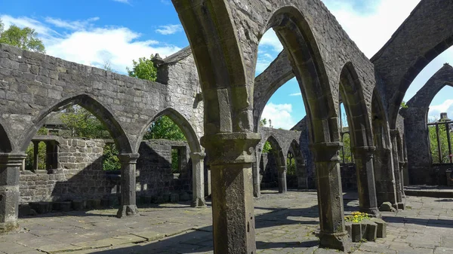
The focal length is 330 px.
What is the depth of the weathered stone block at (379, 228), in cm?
610.2
